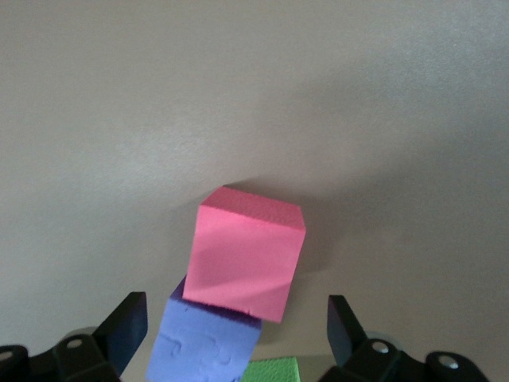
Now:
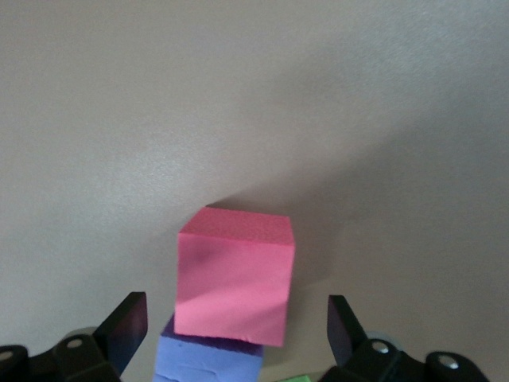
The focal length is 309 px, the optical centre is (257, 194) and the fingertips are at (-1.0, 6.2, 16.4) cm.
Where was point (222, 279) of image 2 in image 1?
[235, 253]
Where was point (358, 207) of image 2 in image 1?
[366, 206]
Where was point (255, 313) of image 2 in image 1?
[260, 288]
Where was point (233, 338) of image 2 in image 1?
[236, 309]
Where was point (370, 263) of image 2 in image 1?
[370, 260]
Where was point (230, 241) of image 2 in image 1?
[246, 219]
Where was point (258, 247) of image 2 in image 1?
[272, 228]
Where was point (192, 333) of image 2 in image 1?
[199, 299]
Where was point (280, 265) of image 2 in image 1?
[290, 247]
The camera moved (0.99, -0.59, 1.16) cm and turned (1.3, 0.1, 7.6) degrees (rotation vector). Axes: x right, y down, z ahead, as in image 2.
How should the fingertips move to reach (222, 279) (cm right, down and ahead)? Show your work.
Same point in image 1: (235, 253)
Lens distortion: small
Without the rotation = (235, 253) rotated by (-1.3, -0.1, -7.6) degrees = (243, 263)
Disparity in x = 243 − 222 = 21 px
Pixels from centre = 243 − 257 = -14 px
Depth = (focal length × move right − pixels from centre × move ahead) / disparity = (309 × 0.99 − (-14) × 1.16) / 21 = (305.91 − (-16.24)) / 21 = 322.15 / 21 = 15.3 cm
Right of the camera = (x − centre x) × depth / focal length = (222 − 257) × 15.3 / 309 = -1.7 cm
Down from the camera = (y − centre y) × depth / focal length = (279 − 194) × 15.3 / 309 = 4.2 cm
From the fingertips = (right, down, depth) − fingertips = (-1.7, 4.2, 15.3) − (-1.0, 6.2, 16.4) = (-0.7, -2.0, -1.1) cm
Is that point where the fingertips would close? no
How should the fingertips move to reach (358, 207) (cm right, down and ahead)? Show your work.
Same point in image 1: (366, 206)
Lens distortion: small
Without the rotation = (366, 206) rotated by (-1.3, -0.1, -7.6) degrees = (367, 199)
Disparity in x = 367 − 358 = 9 px, too small to triangulate
Depth by eye ≈ 21.0 cm
Right of the camera = (x − centre x) × depth / focal length = (358 − 257) × 21.0 / 309 = 6.9 cm
Down from the camera = (y − centre y) × depth / focal length = (207 − 194) × 21.0 / 309 = 0.9 cm
From the fingertips = (right, down, depth) − fingertips = (6.9, 0.9, 21.0) − (-1.0, 6.2, 16.4) = (7.9, -5.3, 4.6) cm
Is that point where the fingertips would close? no
